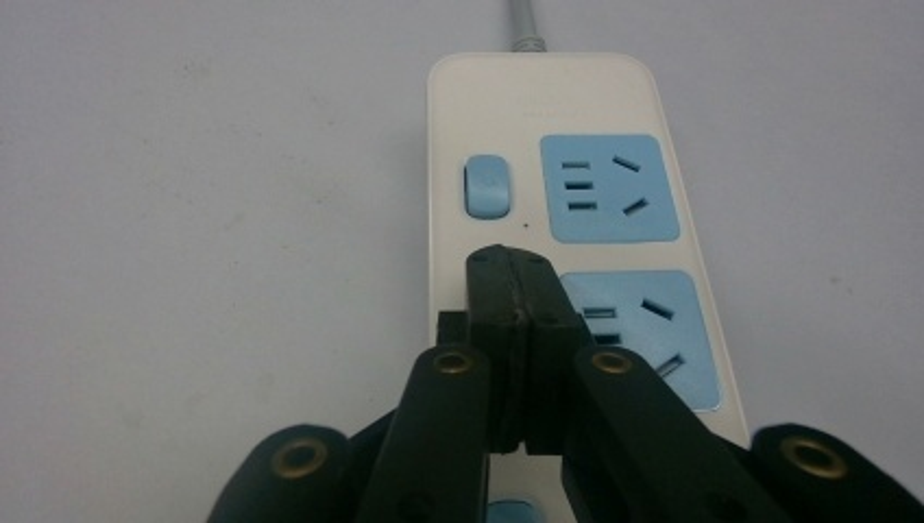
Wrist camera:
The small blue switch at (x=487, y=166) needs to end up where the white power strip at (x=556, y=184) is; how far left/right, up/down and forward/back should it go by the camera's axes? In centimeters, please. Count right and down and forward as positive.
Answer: 1.9, 0.5, 0.1
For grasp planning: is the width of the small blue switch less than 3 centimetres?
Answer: Yep.
